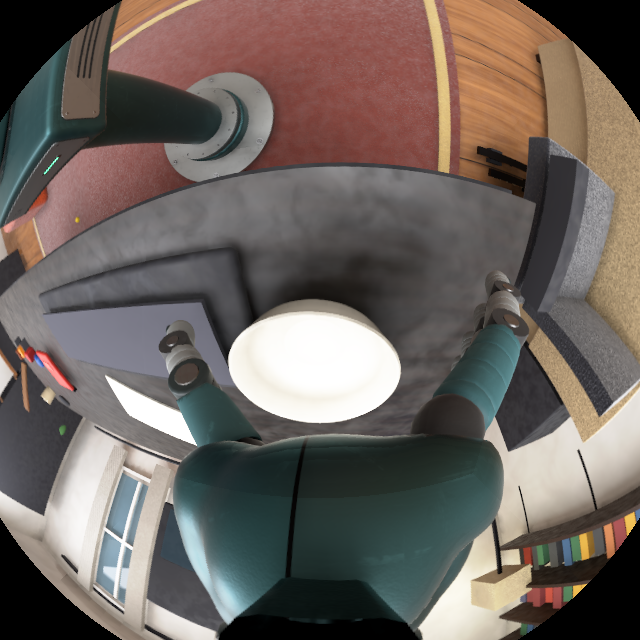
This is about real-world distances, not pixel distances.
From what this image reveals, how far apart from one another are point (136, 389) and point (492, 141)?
143.8 centimetres

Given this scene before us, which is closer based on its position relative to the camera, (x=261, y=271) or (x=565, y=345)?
(x=261, y=271)

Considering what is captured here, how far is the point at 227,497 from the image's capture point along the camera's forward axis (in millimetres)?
28

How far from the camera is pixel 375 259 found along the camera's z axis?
0.583 feet

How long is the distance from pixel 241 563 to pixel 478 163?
1134mm

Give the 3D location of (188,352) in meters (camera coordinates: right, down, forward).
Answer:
(-0.070, 0.017, 0.105)

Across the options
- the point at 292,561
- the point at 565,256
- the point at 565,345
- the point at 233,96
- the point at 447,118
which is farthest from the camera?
the point at 447,118

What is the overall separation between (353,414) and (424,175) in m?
0.231

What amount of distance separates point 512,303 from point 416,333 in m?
0.154

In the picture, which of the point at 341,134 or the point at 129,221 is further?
the point at 341,134

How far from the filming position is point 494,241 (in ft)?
0.510

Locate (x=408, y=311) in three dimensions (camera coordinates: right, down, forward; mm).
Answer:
(85, -8, 207)

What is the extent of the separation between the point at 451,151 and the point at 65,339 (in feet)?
4.128

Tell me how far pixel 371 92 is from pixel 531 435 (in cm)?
169.2

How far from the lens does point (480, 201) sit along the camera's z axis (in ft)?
0.448

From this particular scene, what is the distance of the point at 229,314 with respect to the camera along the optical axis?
0.195m

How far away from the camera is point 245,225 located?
0.163 metres

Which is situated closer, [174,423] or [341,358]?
[341,358]

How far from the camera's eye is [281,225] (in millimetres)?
164

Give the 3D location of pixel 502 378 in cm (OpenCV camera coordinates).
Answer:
(4.9, 1.6, 4.5)

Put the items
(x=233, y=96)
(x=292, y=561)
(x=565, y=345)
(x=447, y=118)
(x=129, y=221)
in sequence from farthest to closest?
(x=447, y=118)
(x=233, y=96)
(x=565, y=345)
(x=129, y=221)
(x=292, y=561)

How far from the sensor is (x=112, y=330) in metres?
0.196

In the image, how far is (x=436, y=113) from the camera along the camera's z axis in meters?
0.516
